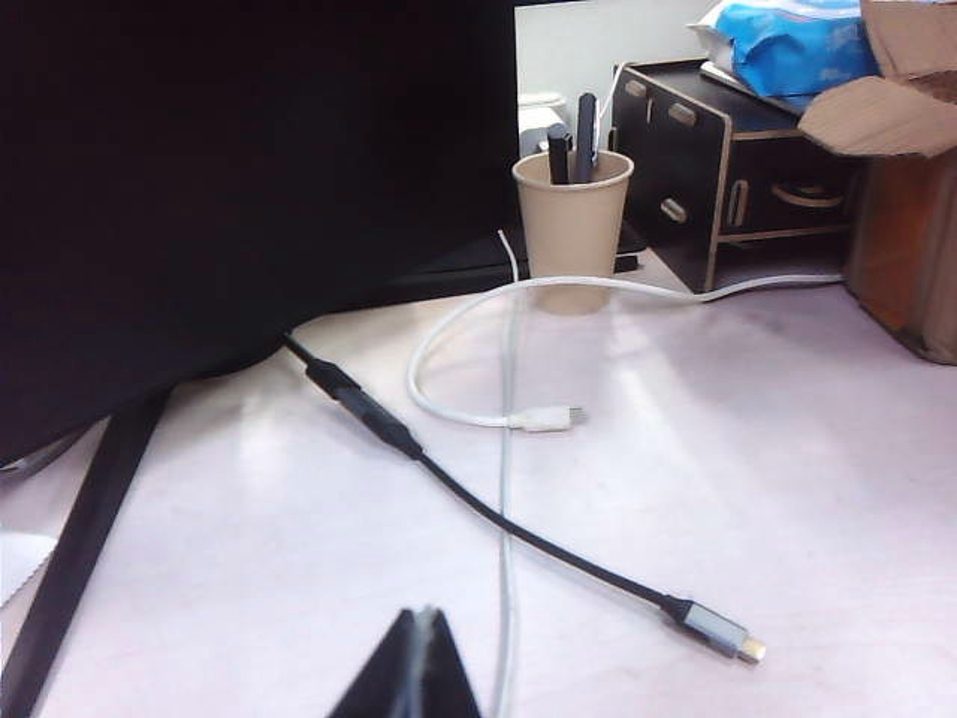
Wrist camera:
Q: From the tips of the fingers, how far forward along the approach axis is the box at pixel x=736, y=198 in cm?
A: 35.6 centimetres
Q: Side offset from my fingertips to the box at pixel x=736, y=198 in cm?
A: 15.8 centimetres to the right
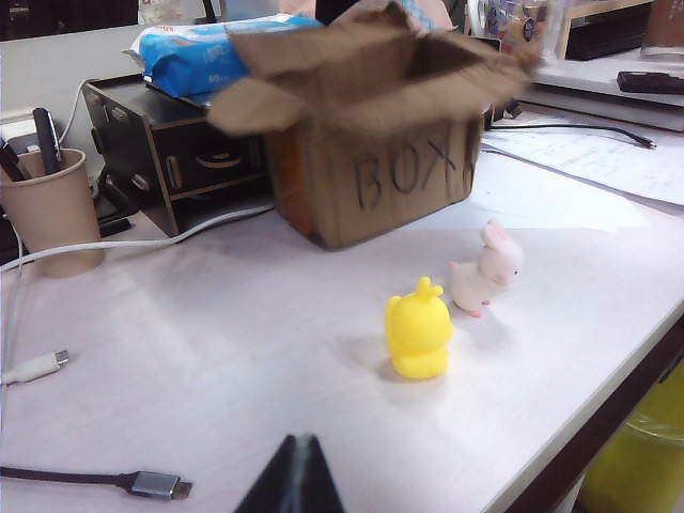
Q: From the tips of the fingers, how far forward along the approach axis is the box at pixel x=369, y=106 in cm?
A: 30.0 centimetres
Q: Side offset from my fingertips to the box at pixel x=369, y=106 in cm?
A: 2.0 centimetres to the right
